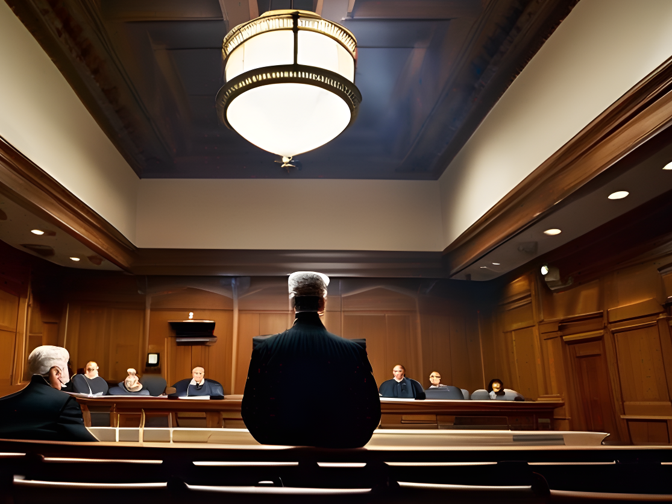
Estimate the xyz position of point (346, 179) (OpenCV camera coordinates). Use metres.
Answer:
(0.10, -0.79, 5.79)

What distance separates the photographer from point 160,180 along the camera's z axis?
5699 mm

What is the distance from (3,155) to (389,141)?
12.4 feet

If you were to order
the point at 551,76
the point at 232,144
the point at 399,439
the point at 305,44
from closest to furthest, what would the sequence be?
the point at 399,439, the point at 305,44, the point at 551,76, the point at 232,144

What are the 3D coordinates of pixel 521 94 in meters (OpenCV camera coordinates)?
(1.62, -1.39, 4.80)

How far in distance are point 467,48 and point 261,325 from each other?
3.74 m

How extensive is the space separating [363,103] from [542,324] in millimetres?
3107

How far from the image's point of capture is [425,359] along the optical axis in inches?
248

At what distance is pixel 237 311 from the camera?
254 inches

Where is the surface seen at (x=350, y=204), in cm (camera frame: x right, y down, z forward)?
(14, -51, 560)

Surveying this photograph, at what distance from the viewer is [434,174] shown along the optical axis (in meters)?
6.26

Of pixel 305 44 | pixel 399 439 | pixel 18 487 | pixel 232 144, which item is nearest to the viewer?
pixel 18 487

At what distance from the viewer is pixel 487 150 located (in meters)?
5.44

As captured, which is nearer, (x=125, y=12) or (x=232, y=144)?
(x=125, y=12)

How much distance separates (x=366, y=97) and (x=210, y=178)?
1863 mm

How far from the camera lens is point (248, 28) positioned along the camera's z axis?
3.53 meters

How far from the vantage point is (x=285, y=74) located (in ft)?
10.7

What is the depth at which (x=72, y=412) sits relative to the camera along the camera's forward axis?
2.06m

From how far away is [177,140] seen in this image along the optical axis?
559 cm

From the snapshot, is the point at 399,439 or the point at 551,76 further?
the point at 551,76

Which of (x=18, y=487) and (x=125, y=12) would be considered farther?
(x=125, y=12)

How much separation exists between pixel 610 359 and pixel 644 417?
608 millimetres

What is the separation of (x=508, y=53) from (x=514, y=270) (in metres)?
2.60
